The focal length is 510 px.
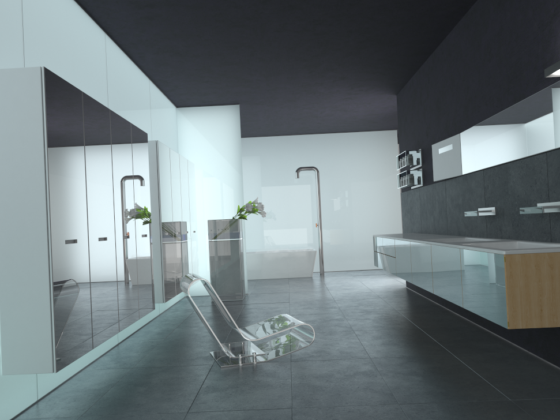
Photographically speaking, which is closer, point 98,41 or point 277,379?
point 277,379

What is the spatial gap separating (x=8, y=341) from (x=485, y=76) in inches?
209

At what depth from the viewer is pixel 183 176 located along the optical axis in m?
8.61

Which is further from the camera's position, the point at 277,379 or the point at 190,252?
the point at 190,252

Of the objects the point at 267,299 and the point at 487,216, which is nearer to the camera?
the point at 487,216

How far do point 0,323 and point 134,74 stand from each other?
465 centimetres

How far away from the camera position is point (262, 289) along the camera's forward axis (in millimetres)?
10668

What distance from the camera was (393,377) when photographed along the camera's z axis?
171 inches

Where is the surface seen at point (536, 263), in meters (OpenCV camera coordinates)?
(1.83, 0.38, 3.65)

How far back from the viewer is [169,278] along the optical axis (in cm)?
721

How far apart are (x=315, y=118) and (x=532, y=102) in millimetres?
7637

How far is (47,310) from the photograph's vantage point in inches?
144

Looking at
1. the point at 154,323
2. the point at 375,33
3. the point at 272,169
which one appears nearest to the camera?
the point at 375,33

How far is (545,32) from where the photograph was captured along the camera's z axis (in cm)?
440

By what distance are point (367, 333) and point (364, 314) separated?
1270mm

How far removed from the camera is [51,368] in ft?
11.9

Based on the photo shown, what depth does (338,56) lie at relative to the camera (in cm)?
758

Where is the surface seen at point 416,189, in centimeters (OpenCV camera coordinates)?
(236, -35, 889)

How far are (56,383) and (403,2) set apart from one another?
5.31m

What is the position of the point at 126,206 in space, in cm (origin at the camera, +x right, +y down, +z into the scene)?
(-164, -3, 545)

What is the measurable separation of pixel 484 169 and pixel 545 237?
1.47 metres

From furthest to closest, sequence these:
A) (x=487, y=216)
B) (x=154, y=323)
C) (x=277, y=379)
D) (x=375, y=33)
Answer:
(x=154, y=323)
(x=375, y=33)
(x=487, y=216)
(x=277, y=379)

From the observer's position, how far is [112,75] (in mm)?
6415
